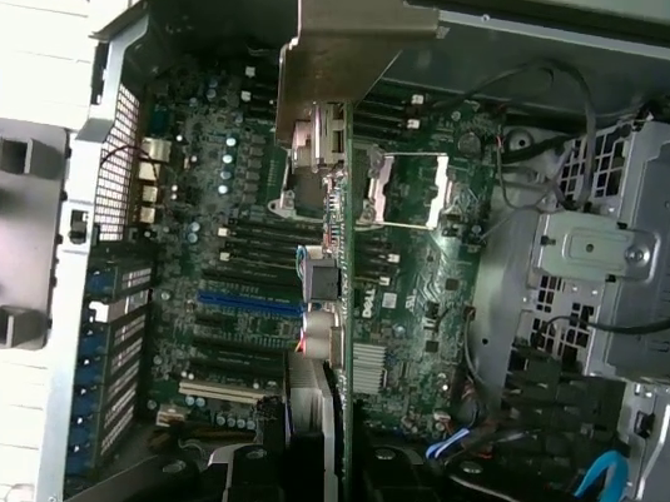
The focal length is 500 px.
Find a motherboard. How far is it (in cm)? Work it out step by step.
Position in the image: (228, 212)
Edge pixels: (151, 236), (477, 259)
Apparent size = sqrt((477 - 151)**2 + (259 - 236)**2) = 327 px
Real size ~ 29.2 cm
Distance from the camera = focal length * real size / apparent size = 500 * 29.2 / 327 = 44.6 cm
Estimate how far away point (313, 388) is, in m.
0.130
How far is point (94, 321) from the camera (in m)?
0.318
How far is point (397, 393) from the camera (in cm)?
45.0
